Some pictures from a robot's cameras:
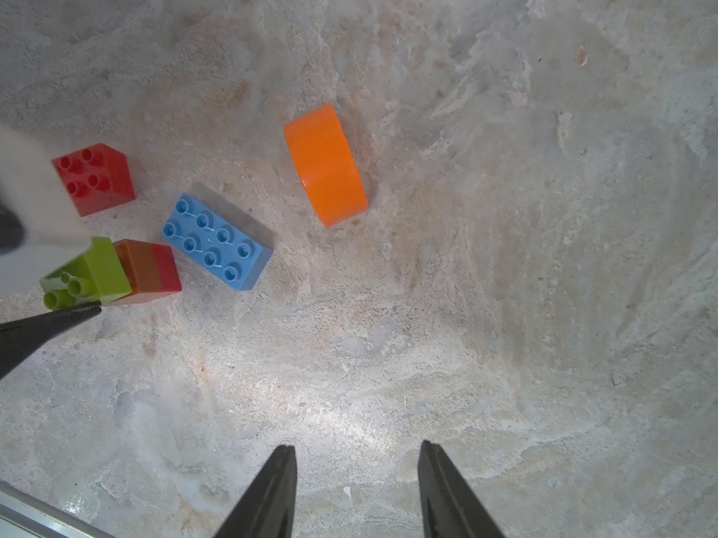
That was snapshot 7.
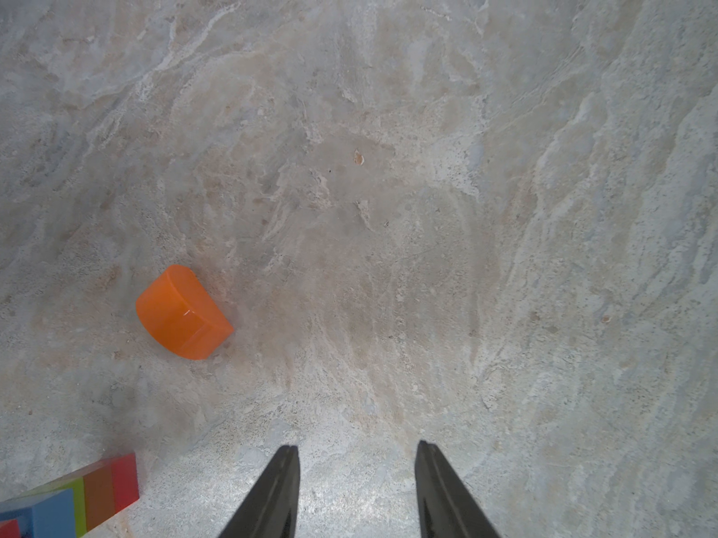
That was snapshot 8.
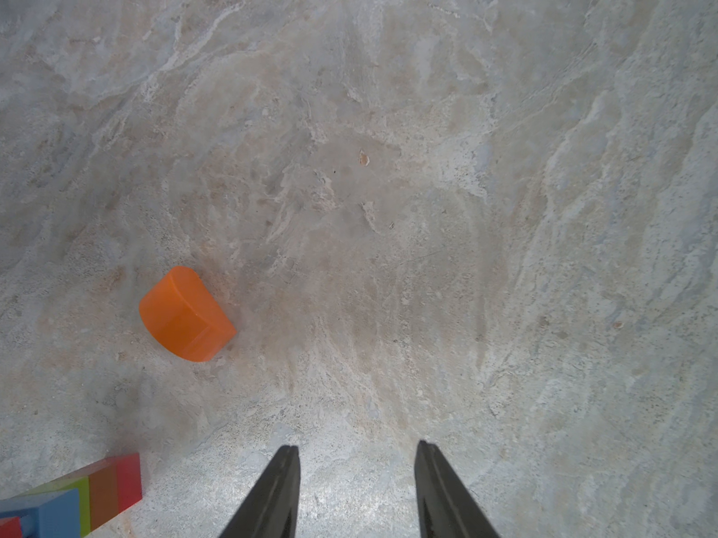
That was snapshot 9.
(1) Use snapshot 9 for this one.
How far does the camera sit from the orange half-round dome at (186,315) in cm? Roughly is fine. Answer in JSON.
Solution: {"estimate_cm": 20}
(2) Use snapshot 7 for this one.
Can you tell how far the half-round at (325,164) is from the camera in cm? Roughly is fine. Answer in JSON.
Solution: {"estimate_cm": 17}
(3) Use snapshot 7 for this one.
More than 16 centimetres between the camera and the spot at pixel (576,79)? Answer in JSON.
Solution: {"estimate": true}
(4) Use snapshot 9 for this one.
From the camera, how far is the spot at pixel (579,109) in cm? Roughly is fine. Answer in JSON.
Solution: {"estimate_cm": 22}
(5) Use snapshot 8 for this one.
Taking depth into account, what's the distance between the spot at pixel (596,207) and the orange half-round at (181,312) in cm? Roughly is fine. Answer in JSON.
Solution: {"estimate_cm": 29}
